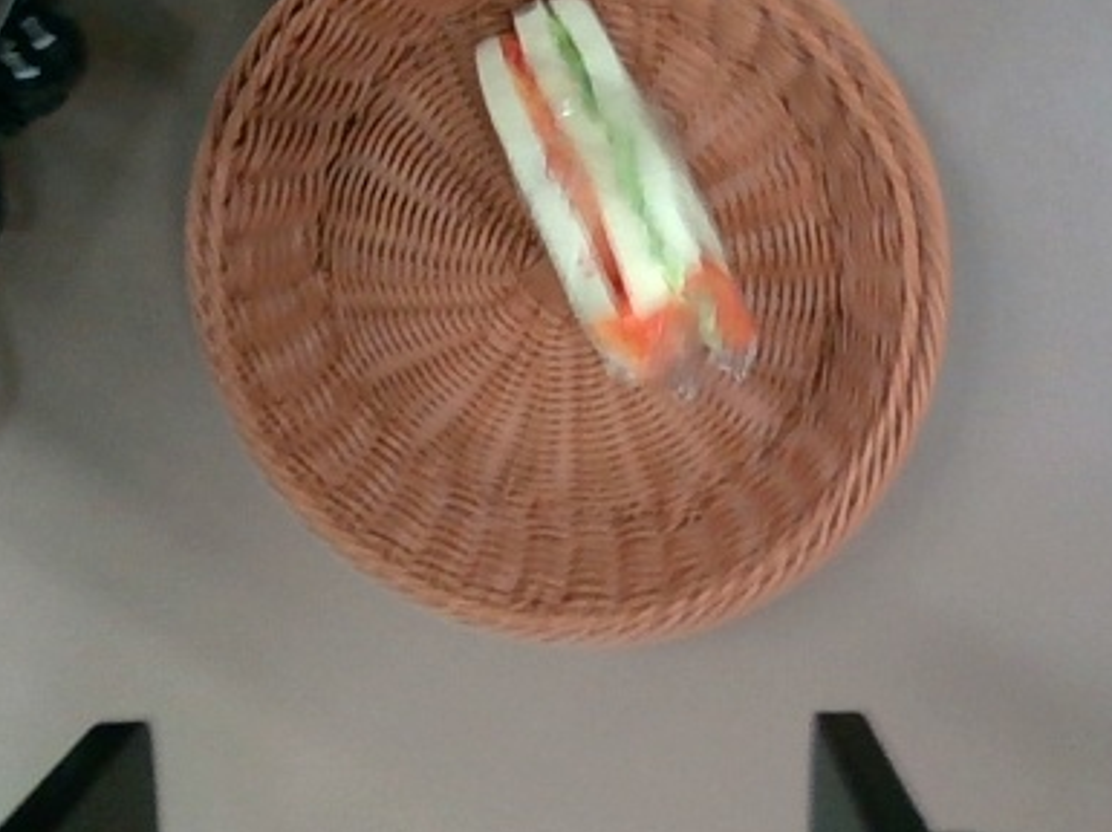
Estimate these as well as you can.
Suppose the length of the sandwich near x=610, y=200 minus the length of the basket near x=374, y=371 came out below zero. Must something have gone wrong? No.
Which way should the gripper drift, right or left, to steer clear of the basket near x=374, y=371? Right.
